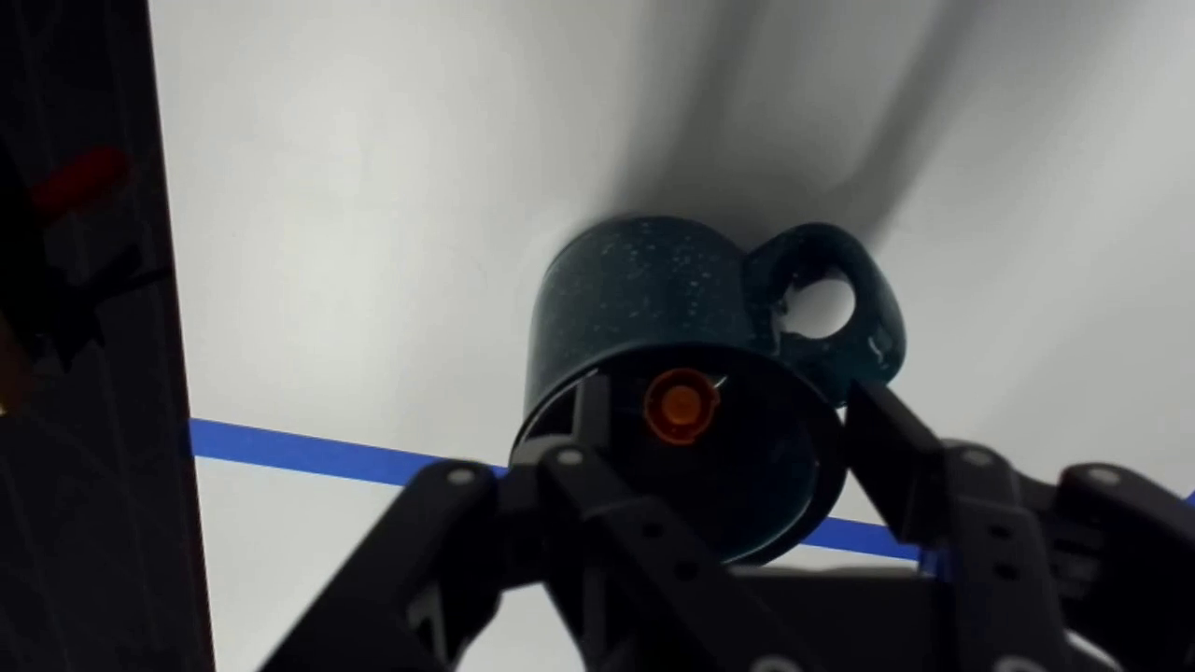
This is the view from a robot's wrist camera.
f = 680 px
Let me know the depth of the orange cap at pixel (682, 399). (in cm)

17.5 cm

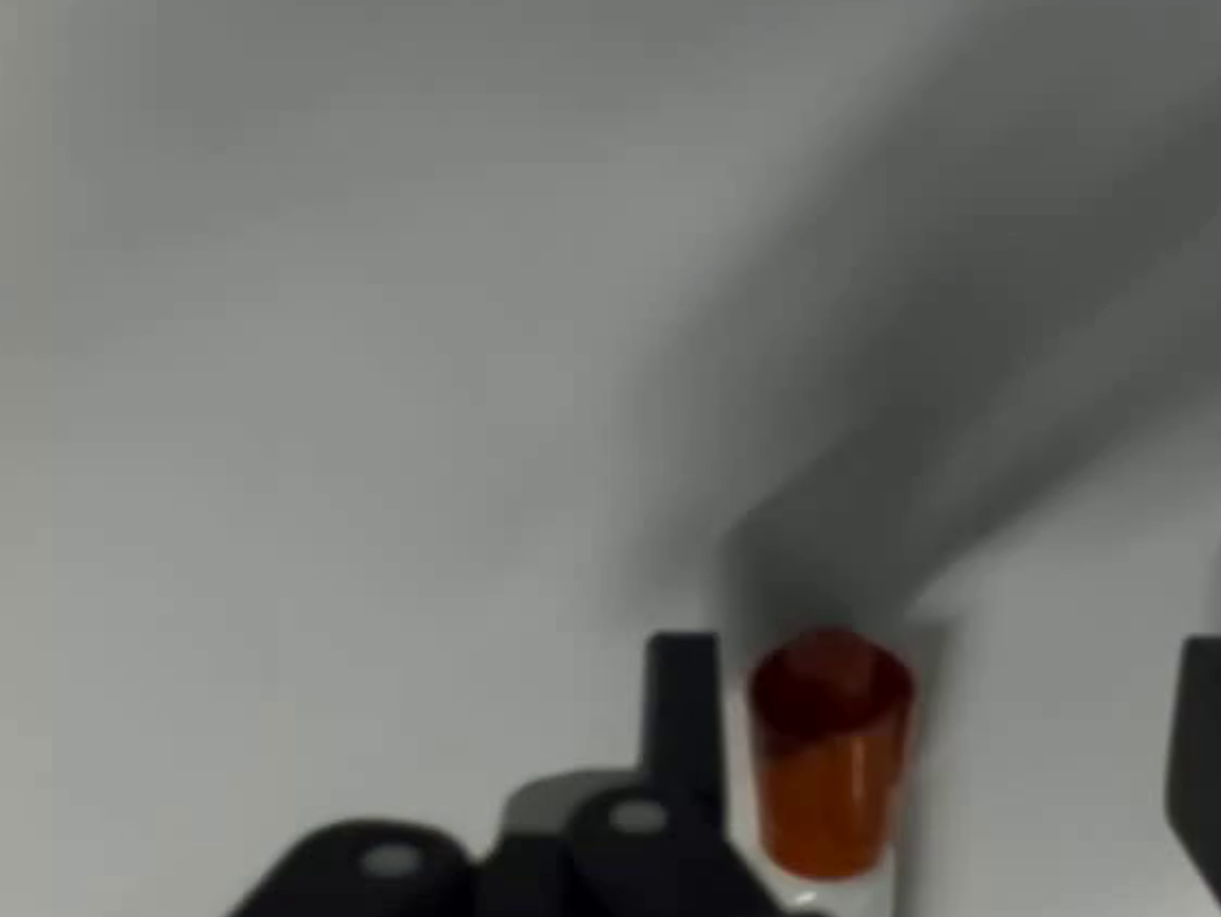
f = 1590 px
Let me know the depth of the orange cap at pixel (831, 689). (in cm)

17.6 cm

